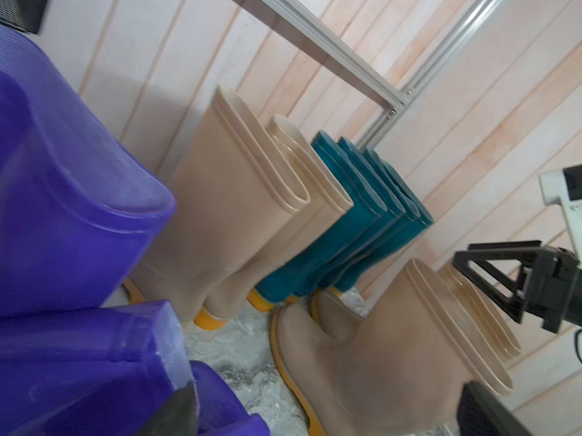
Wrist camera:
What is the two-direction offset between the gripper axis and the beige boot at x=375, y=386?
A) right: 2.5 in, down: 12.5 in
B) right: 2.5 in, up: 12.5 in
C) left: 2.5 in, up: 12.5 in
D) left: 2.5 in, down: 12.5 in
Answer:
A
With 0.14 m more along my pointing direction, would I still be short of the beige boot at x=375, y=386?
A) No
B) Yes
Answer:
B
